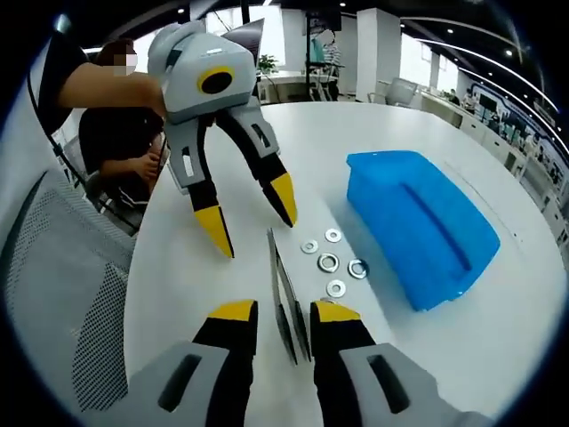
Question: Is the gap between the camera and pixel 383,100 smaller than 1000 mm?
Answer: nope

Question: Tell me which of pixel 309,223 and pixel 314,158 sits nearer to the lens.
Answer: pixel 309,223

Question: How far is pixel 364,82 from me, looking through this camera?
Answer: 3065 mm

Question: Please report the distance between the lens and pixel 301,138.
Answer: 336 mm

